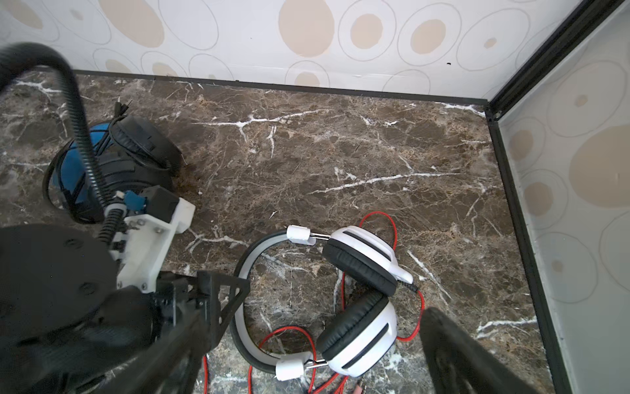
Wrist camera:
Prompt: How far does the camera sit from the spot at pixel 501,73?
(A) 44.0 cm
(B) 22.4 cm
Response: A

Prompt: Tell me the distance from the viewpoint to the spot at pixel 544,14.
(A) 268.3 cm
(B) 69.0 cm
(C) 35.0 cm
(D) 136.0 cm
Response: C

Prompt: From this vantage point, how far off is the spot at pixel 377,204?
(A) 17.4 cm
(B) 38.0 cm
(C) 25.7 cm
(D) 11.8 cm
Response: B

